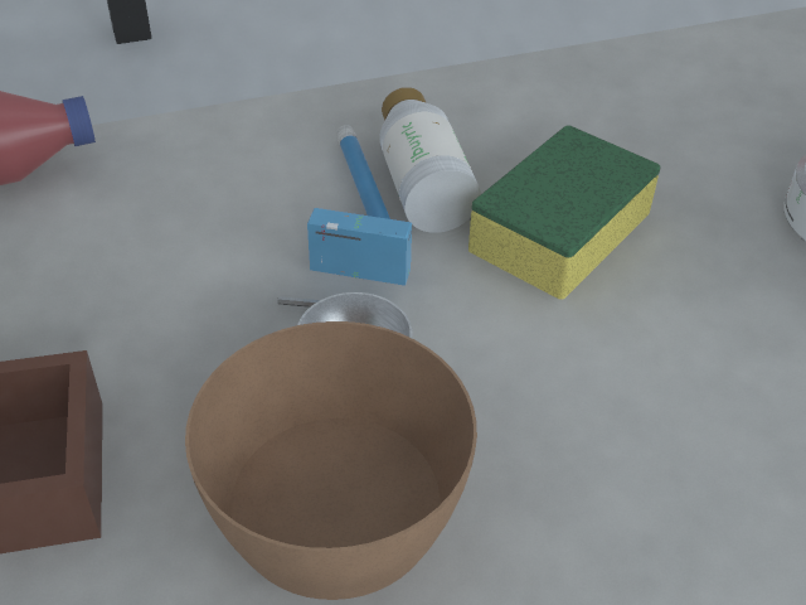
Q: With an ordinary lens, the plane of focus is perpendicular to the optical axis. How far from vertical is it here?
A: 44 degrees
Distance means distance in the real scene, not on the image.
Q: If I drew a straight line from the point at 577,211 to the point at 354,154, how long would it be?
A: 15.9 centimeters
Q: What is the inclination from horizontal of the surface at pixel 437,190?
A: 90 degrees
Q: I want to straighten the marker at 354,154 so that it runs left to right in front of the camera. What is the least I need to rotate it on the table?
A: 75 degrees
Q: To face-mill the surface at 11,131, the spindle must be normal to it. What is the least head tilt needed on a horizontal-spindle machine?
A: 32 degrees
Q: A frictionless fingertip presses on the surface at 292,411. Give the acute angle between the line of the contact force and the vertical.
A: 73 degrees
